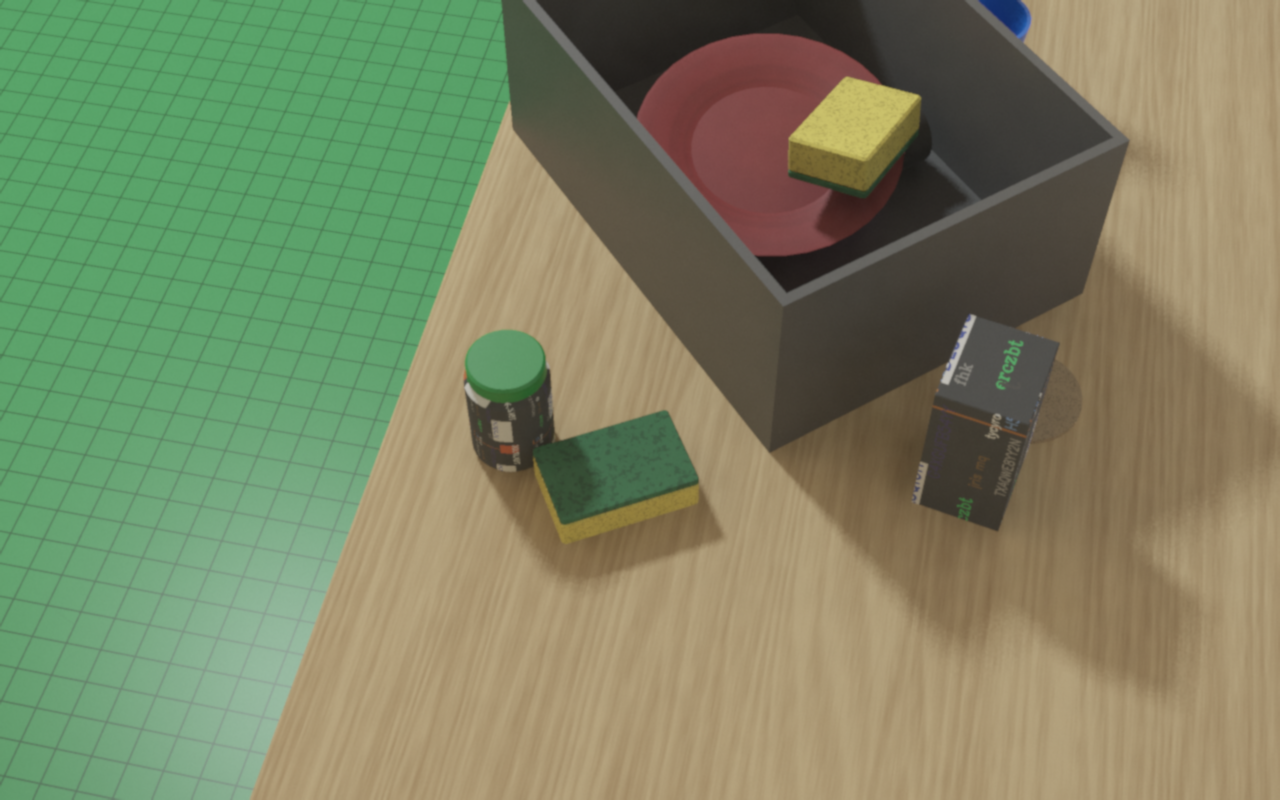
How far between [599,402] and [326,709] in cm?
31.4

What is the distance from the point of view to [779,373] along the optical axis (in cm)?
121.5

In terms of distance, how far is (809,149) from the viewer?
51.30 inches

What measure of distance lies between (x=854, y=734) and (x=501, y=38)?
6.254 ft

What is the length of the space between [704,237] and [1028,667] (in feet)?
1.219

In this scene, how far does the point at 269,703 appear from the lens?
6.943 ft

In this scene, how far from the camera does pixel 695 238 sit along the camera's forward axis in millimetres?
1238

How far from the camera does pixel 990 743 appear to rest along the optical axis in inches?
45.22

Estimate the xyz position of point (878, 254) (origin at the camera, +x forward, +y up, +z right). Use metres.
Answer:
(1.182, 0.099, 0.163)

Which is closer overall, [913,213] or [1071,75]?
[913,213]

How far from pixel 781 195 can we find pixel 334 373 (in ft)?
3.916

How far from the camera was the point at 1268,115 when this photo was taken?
1503 millimetres

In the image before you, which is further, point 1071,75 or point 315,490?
point 315,490

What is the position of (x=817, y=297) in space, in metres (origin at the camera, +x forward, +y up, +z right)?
(1.170, 0.069, 0.120)

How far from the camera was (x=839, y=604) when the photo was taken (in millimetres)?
1213

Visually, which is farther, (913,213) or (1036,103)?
(913,213)

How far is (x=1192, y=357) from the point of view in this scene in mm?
1343
